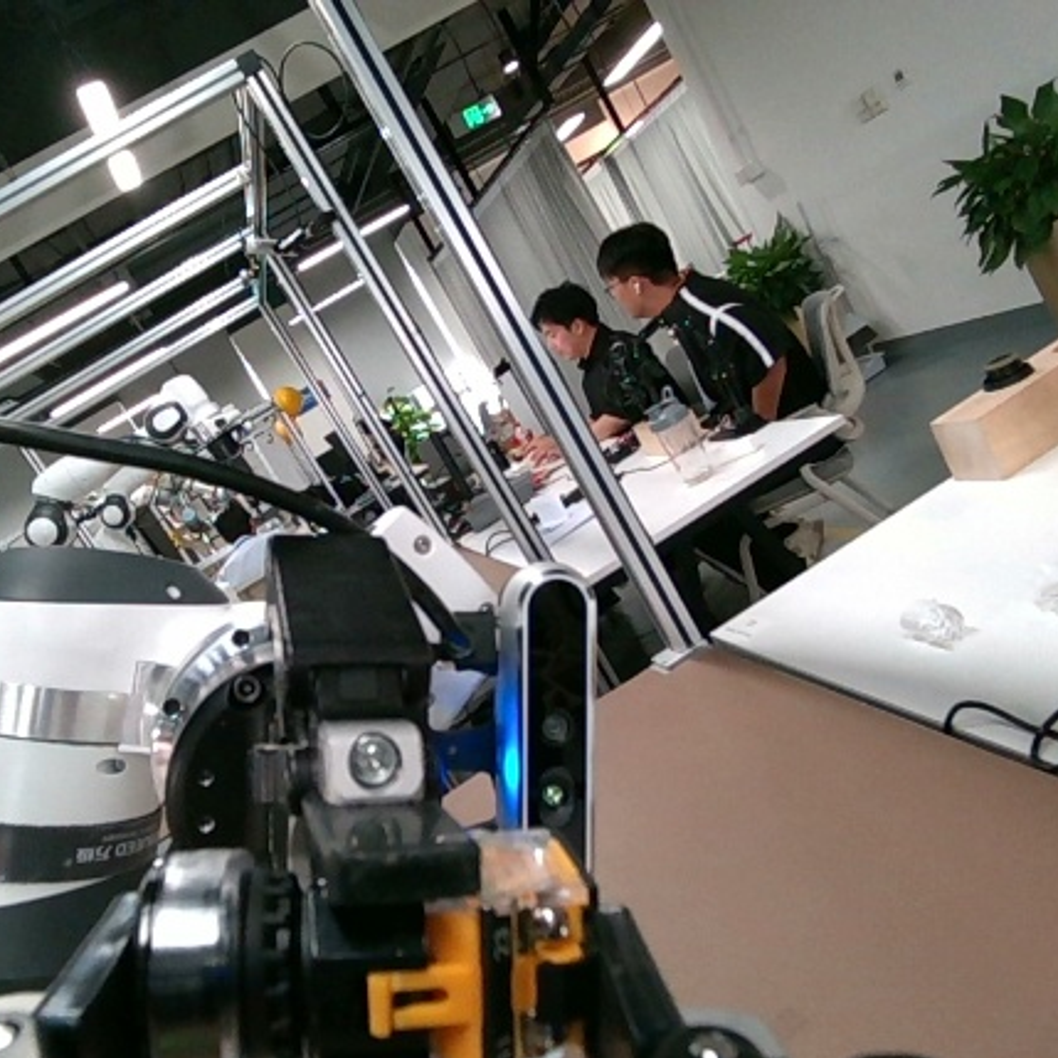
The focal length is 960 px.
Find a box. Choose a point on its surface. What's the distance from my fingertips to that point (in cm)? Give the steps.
Where the fingertips would meet: at (384, 943), depth ≈ 16.4 cm
Box: at (1002, 430), depth ≈ 124.9 cm
Ahead = object depth − fingertip depth = 124.9 − 16.4 = 108.5 cm
Right of the fingertips ≈ 74.3 cm
Down from the fingertips ≈ -27.8 cm
Distance = √(ahead² + right² + down²) = √(108.5² + 74.3² + (-27.8)²) = 134.4 cm
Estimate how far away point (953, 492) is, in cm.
132.7
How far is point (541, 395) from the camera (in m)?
1.256
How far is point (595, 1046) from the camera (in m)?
0.141
